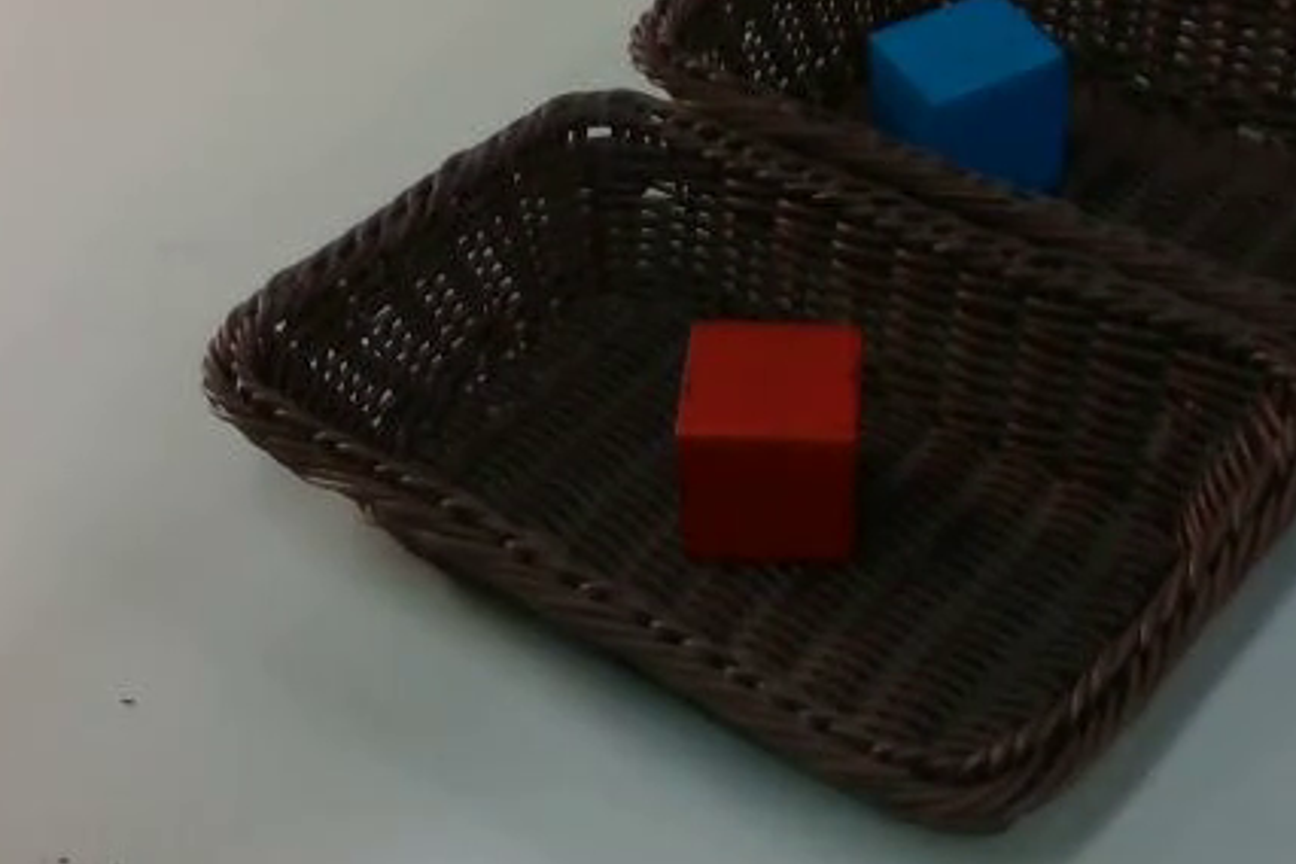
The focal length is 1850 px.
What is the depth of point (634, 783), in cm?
50.5
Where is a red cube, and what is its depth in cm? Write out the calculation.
Location: (771, 403)
Endpoints: (768, 324), (768, 558)
Size in pixels = 558 - 324 = 234 px
True size ≈ 6.7 cm
Distance = focal length × true size / size in pixels = 1850 × 6.7 / 234 = 53.0 cm
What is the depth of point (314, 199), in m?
0.702
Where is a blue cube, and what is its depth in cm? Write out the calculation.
Location: (965, 77)
Endpoints: (871, 91), (1066, 91)
Size in pixels = 1066 - 871 = 195 px
True size ≈ 6.5 cm
Distance = focal length × true size / size in pixels = 1850 × 6.5 / 195 = 61.7 cm
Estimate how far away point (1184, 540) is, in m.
0.534
